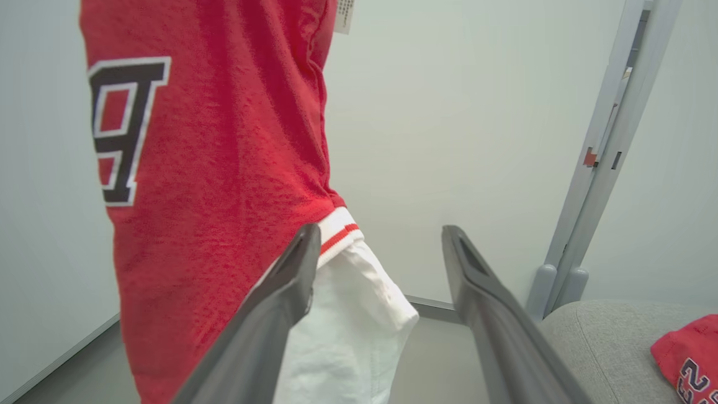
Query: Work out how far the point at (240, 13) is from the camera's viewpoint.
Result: Maybe 5.3 inches.
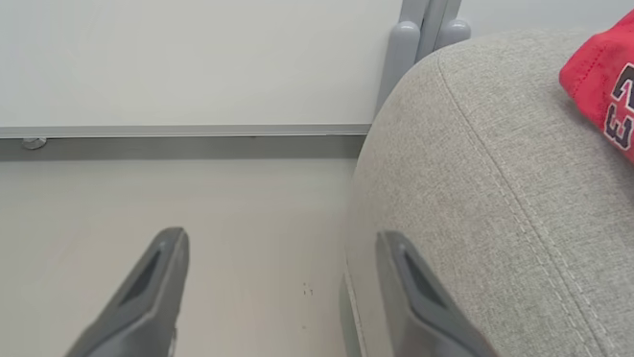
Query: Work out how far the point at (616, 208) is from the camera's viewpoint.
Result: Maybe 9.2 inches.
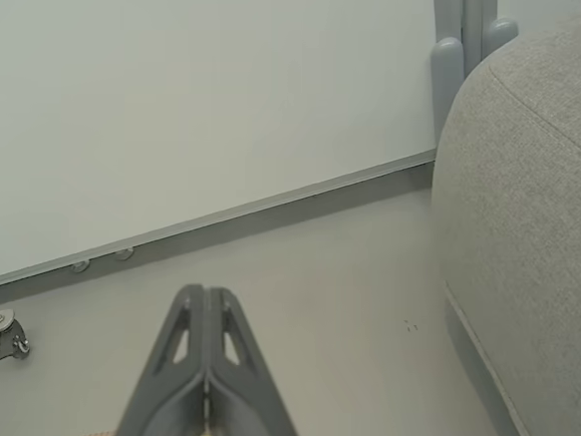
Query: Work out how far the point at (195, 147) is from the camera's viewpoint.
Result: Maybe 28.7 inches.
